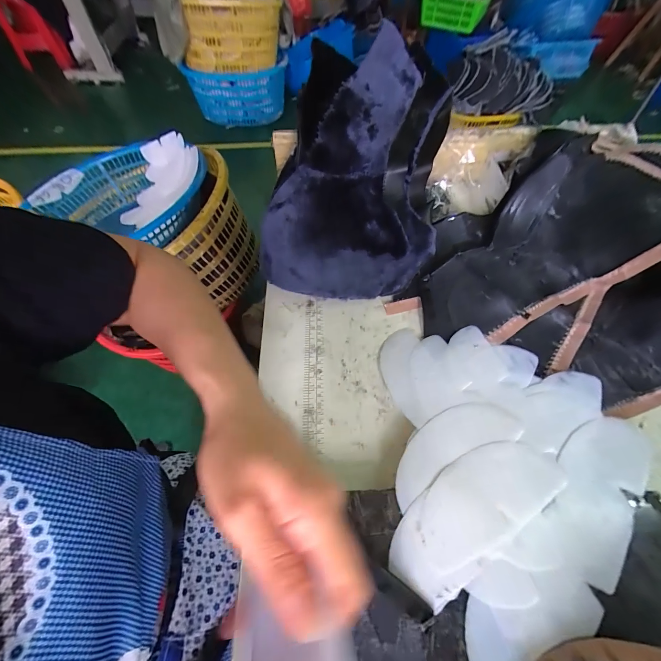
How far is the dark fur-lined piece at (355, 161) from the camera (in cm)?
44.1
